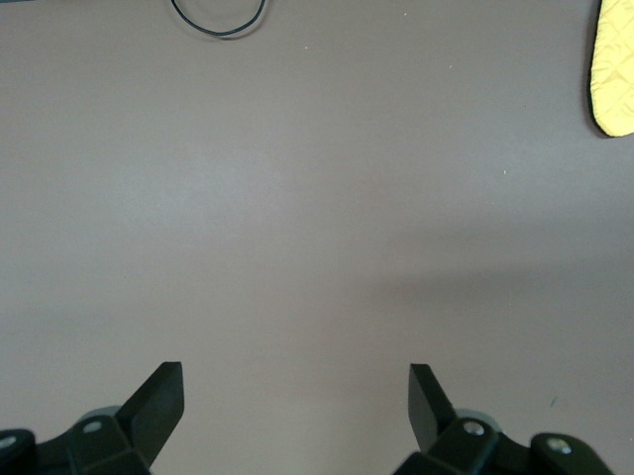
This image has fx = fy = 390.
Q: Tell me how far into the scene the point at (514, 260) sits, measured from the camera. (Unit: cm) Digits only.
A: 59.7
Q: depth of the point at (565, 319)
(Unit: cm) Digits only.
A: 60.3
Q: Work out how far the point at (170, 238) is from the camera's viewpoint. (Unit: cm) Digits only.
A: 61.0
